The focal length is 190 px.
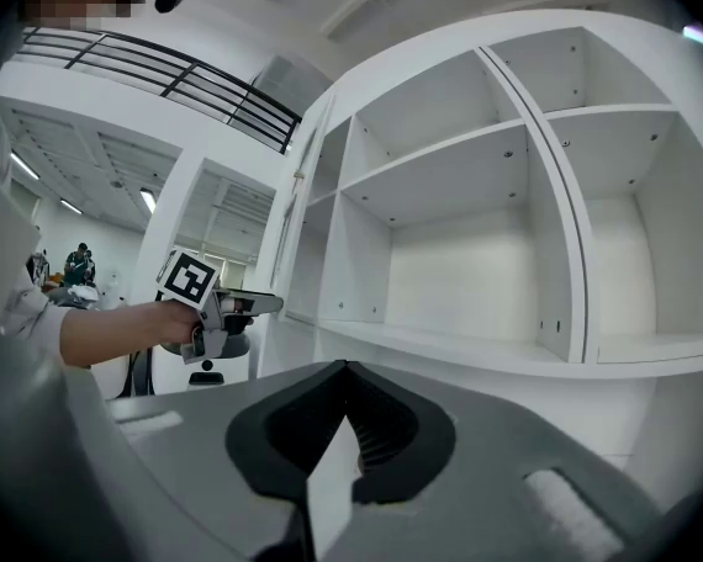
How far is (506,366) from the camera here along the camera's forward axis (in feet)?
0.459

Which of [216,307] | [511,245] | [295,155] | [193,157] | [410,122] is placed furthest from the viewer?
[295,155]

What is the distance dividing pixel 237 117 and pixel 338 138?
189.9 cm

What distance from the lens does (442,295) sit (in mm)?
441

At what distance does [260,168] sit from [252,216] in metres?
1.017

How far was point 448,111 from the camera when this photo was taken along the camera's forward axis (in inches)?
15.24

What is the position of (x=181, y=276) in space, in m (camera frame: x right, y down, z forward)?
(-0.219, -0.004, 0.192)

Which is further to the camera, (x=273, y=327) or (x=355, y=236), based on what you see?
(x=273, y=327)

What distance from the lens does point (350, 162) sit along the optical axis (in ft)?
1.449

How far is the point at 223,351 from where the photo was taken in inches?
30.92

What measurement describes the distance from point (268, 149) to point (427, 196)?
187.0 centimetres

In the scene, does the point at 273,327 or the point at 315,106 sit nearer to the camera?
the point at 273,327

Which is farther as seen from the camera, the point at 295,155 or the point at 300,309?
the point at 295,155

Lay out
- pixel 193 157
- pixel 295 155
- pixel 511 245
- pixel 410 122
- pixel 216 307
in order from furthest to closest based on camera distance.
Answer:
pixel 295 155
pixel 193 157
pixel 410 122
pixel 511 245
pixel 216 307

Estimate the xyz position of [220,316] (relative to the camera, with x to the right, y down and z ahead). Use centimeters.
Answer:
(-18.8, 5.2, 23.4)

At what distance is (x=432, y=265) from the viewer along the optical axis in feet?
1.549

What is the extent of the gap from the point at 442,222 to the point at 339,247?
0.948 feet

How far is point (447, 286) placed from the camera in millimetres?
435

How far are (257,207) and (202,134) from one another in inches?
43.43

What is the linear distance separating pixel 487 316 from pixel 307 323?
0.396 meters

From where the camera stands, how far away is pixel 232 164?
1.306 metres

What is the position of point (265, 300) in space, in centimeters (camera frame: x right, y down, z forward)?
(-14.5, 3.3, 29.8)

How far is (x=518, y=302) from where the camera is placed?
316 millimetres
